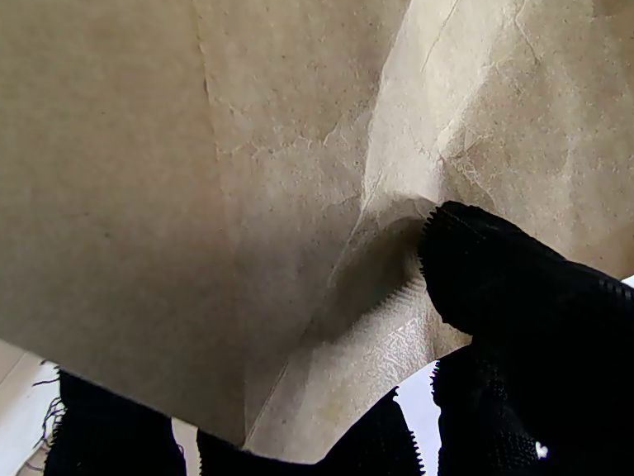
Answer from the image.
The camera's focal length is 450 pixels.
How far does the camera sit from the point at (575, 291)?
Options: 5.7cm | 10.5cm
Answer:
5.7cm
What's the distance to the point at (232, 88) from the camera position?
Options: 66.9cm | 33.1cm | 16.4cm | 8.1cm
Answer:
8.1cm
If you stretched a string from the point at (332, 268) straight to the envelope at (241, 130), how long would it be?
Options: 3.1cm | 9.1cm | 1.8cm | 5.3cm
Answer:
3.1cm
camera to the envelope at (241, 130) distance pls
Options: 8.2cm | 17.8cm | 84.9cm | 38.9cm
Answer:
8.2cm
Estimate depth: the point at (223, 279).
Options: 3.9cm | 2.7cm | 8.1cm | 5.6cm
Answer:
8.1cm
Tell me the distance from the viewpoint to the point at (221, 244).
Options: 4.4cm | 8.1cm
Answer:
8.1cm
